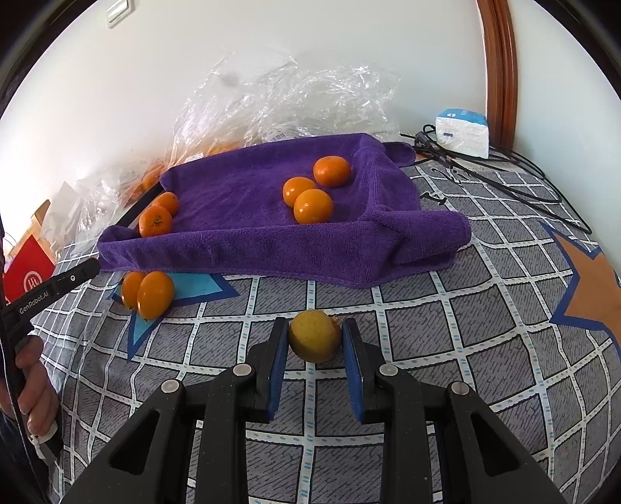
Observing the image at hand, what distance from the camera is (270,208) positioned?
235 millimetres

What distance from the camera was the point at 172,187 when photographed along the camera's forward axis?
1.066 feet

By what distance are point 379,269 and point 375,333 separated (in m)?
0.041

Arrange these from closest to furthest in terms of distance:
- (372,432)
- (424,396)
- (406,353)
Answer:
(424,396), (372,432), (406,353)

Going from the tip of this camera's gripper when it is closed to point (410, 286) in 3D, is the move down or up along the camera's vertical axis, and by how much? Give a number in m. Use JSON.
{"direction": "up", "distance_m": 0.022}

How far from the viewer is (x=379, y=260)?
0.471ft

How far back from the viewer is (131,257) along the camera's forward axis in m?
0.196

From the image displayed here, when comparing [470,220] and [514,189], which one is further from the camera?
[514,189]

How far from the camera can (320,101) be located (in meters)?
0.332

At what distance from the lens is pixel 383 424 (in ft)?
0.312

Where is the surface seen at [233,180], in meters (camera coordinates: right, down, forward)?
(-0.115, -0.118, 0.309)

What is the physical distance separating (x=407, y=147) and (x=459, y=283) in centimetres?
20.7

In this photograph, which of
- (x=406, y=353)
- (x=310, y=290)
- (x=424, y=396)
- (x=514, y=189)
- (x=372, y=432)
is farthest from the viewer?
(x=514, y=189)

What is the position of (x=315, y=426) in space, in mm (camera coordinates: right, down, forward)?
(0, 81, 100)

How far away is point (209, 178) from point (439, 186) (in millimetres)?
321

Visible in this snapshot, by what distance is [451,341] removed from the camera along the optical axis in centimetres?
11.5

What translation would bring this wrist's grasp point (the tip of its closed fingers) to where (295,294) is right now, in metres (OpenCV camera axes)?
(-0.015, -0.016, 0.032)

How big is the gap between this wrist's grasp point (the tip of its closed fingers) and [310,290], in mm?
37

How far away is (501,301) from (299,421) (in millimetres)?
137

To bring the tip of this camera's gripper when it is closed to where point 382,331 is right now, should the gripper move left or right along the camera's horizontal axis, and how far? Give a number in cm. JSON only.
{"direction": "right", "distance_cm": 3.7}

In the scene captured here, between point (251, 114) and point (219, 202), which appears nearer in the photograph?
point (219, 202)

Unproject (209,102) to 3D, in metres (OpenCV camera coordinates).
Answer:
(-0.200, -0.305, 0.340)

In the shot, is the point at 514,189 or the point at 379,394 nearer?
the point at 379,394

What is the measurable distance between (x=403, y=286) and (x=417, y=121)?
0.427 meters

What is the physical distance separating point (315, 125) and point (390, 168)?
0.192 meters

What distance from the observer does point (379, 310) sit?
14.0cm

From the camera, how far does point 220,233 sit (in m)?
0.165
